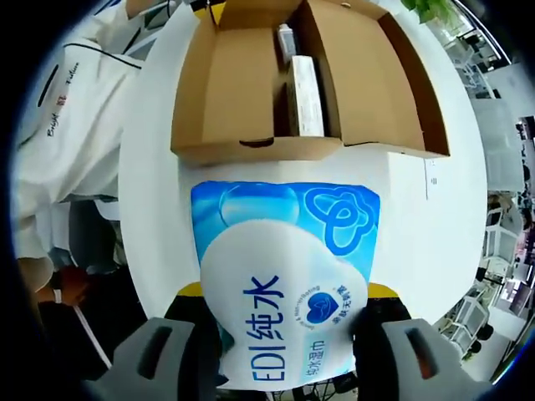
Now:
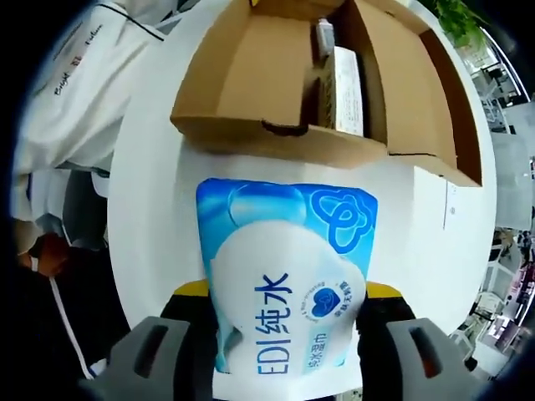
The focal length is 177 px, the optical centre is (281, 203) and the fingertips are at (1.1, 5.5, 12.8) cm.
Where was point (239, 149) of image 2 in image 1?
[226, 160]
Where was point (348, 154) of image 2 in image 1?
[313, 150]
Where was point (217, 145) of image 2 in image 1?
[208, 160]
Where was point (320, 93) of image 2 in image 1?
[288, 97]
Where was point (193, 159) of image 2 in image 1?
[190, 174]
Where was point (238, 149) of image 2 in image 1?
[225, 160]
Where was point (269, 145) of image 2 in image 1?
[248, 154]
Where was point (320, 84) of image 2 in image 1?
[286, 89]
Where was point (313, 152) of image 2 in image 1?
[284, 153]
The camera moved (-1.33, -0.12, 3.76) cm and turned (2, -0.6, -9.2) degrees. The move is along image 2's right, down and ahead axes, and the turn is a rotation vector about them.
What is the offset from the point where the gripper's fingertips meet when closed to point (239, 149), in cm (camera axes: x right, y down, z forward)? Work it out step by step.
Same point in image 1: (226, 160)
Lens distortion: too large to triangulate
Depth by eye ≈ 16.4 cm
Right of the camera ≈ -4.1 cm
Down from the camera ≈ -5.3 cm
From the fingertips = (right, down, depth) − fingertips = (-4.1, -5.3, 16.4) − (1.1, 5.5, 12.8) = (-5.2, -10.8, 3.6) cm
If I closed now, would that point be between the fingertips? no
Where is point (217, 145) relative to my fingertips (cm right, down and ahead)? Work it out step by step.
Same point in image 1: (208, 160)
Lens distortion: small
Without the rotation = (208, 160) rotated by (-2, 0.6, 9.2) degrees = (218, 156)
Parallax in y = 156 − 145 = 11 px
Pixels from centre = 156 − 203 = -47 px
Depth = (focal length × move down − pixels from centre × move ahead) / parallax = (177 × (-0.12) − (-47) × 3.76) / 11 = (-21.24 − (-176.72)) / 11 = 155.48 / 11 = 14.1 cm
Right of the camera ≈ -5.6 cm
Down from the camera ≈ -5.1 cm
From the fingertips = (right, down, depth) − fingertips = (-5.6, -5.1, 14.1) − (1.1, 5.5, 12.8) = (-6.7, -10.6, 1.3) cm
If I closed now, would that point be between the fingertips? no
